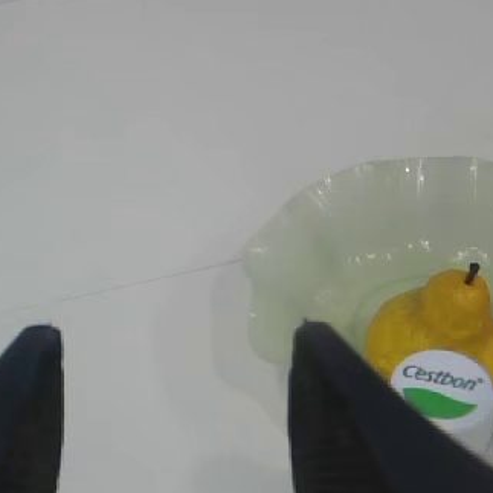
Prompt: Before grasping the bottle cap at (443, 389), what lateral and vertical alignment move is needed?
Response: Needs 9 centimeters right and 8 centimeters down to point at the bottle cap at (443, 389).

Prompt: How deep is the bottle cap at (443, 389) relative to the fingertips, in the gripper's pointing direction?
Response: Something like 10 centimeters.

